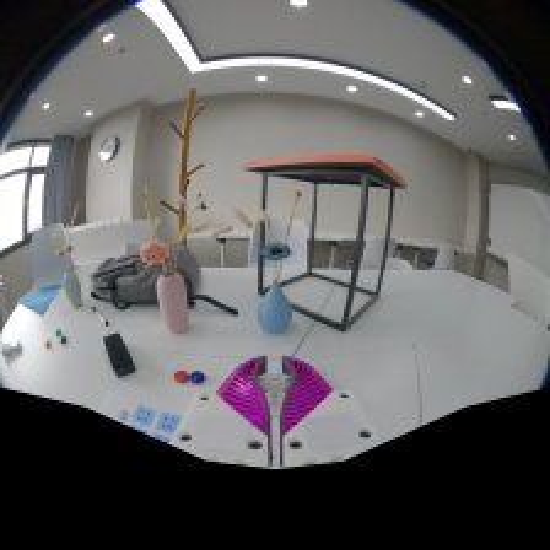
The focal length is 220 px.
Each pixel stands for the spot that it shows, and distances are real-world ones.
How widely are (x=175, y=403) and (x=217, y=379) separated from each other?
0.102 m

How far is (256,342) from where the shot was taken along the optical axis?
50.4cm

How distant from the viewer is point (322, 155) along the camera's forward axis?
43.6 centimetres

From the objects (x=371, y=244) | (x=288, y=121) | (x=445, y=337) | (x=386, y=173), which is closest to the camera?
(x=386, y=173)

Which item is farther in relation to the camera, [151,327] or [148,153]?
[148,153]

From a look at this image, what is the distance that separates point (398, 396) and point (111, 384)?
22.50 inches

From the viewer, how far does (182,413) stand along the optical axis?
0.278 m

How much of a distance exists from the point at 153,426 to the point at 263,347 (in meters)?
0.318

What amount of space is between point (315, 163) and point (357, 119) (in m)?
2.873

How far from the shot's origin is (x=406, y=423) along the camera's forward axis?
24.4 cm

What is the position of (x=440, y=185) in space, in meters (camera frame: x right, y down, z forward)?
(2.809, -1.508, 2.561)

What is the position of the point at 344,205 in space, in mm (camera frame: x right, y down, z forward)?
(946, -940, 2713)

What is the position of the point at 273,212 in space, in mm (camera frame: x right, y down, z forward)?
(-20, -809, 2739)

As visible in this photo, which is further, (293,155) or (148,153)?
(148,153)

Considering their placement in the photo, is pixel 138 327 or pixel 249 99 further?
pixel 249 99

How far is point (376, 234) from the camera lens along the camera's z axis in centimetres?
284.3

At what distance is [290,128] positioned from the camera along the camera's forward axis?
2.368 metres

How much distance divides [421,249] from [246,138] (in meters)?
3.137

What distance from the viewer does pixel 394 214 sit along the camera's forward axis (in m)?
2.748

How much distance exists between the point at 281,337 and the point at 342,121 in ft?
9.965

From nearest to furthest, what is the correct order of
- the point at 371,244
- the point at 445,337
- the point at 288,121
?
1. the point at 445,337
2. the point at 371,244
3. the point at 288,121

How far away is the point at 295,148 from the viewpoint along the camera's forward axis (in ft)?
8.085

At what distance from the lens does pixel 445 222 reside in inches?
108.87
